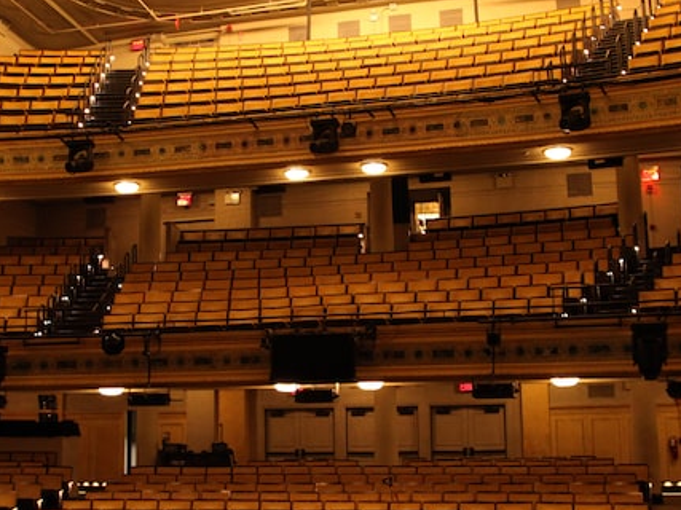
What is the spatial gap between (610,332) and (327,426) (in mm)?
8446

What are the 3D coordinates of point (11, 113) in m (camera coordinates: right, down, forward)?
(-5.76, -2.47, 15.60)

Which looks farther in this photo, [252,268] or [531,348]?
[252,268]

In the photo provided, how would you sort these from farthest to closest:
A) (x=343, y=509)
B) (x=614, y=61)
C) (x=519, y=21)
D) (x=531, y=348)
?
(x=519, y=21) > (x=614, y=61) > (x=531, y=348) > (x=343, y=509)

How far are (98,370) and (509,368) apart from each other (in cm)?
589

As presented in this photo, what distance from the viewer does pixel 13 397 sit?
17930 mm

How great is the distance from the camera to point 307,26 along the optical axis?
19528 mm

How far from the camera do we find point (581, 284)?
13154 mm

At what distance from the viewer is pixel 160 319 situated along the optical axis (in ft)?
44.3

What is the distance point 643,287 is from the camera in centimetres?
1289

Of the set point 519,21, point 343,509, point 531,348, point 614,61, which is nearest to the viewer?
point 343,509

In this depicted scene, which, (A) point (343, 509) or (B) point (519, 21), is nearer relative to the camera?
(A) point (343, 509)

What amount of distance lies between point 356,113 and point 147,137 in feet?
11.3

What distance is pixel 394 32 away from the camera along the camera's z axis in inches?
725

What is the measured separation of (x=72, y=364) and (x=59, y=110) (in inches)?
195

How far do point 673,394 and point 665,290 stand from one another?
1629mm

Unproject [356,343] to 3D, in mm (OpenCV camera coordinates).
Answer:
(211, 1223, 12521)

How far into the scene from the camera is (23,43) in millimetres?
20370

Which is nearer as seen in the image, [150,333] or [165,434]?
[150,333]

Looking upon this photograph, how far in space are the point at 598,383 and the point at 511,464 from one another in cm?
551

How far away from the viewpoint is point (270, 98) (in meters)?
15.5

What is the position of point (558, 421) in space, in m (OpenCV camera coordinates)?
(4.27, 3.28, 18.04)

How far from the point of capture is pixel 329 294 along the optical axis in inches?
540
